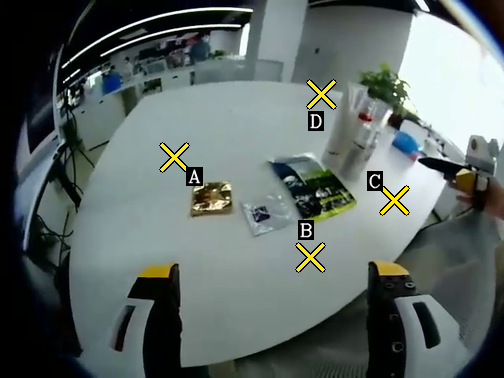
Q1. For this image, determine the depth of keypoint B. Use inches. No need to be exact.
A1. approximately 8 inches

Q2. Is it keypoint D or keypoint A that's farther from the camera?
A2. keypoint D

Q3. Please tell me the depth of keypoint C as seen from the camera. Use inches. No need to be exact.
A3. approximately 12 inches

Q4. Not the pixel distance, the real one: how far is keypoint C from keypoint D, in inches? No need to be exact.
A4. approximately 35 inches

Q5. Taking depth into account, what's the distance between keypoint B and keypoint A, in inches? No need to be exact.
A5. approximately 12 inches

